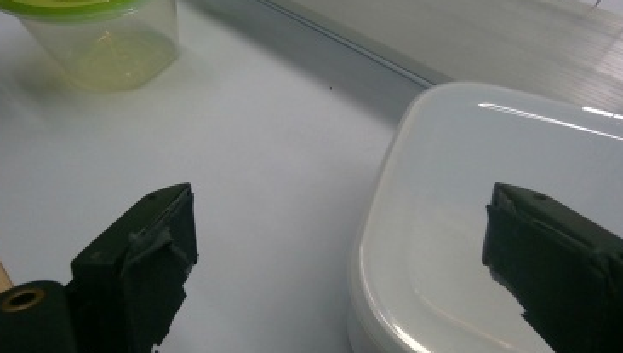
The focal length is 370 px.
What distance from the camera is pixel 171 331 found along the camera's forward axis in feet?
0.495

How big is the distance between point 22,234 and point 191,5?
0.217m

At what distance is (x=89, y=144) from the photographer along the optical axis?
0.213 m

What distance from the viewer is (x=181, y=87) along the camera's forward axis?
0.244m

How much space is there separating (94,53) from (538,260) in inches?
9.65

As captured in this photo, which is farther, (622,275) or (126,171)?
(126,171)

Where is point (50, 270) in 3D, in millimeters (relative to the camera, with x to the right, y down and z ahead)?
(-120, 43, 166)

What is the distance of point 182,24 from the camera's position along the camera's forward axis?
289mm

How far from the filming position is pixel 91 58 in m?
0.222

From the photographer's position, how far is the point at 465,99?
8.28 inches

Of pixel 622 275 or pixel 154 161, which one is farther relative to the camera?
pixel 154 161

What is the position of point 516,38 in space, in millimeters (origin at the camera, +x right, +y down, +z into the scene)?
(141, -94, 255)

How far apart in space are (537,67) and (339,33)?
13.2 cm

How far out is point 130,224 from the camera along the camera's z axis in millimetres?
70

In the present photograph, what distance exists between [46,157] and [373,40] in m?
0.213

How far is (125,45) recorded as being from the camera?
0.223 meters

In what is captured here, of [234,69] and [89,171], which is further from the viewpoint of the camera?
[234,69]

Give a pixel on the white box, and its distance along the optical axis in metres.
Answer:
(443,215), 0.185 metres
